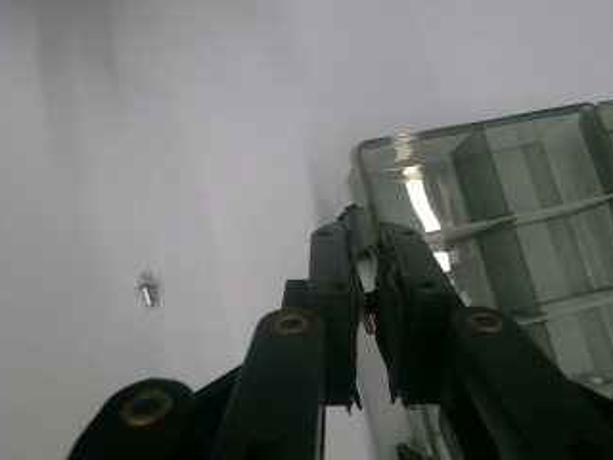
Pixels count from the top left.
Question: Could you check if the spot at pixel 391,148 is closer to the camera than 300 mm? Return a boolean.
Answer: true

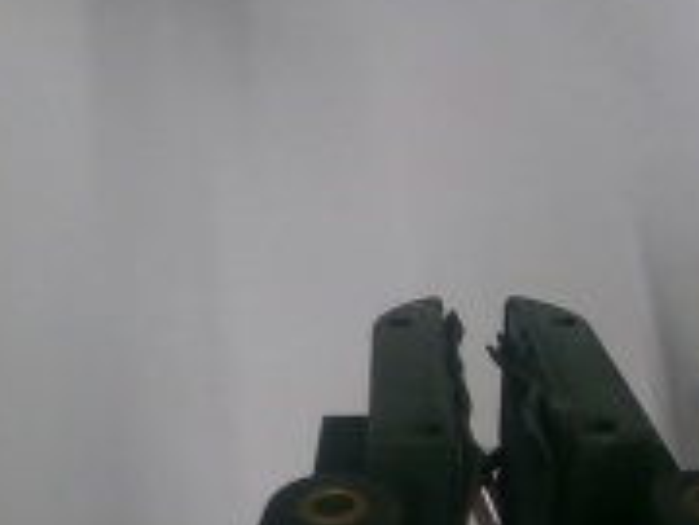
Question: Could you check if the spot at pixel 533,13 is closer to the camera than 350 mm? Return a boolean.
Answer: true

